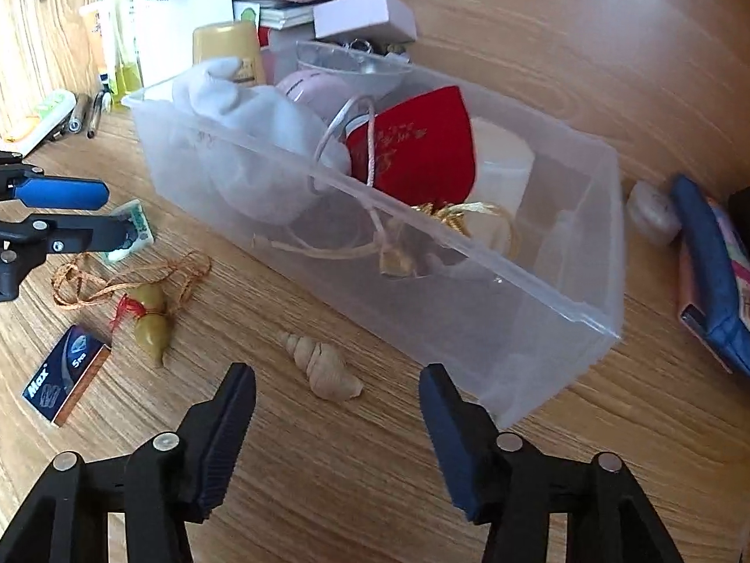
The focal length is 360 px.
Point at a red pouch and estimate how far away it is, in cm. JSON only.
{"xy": [417, 147], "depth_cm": 13.1}
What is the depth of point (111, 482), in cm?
6.0
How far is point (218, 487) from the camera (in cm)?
7.0
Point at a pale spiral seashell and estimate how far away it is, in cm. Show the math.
Position in the image: (324, 366)
Edge pixels: (300, 335), (346, 400)
Apparent span = √((346 - 300)² + (400 - 335)²) = 80 px
Real span ≈ 3.1 cm
Depth = focal length × real span / apparent span = 360 × 3.1 / 80 = 13.9 cm
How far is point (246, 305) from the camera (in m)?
0.161
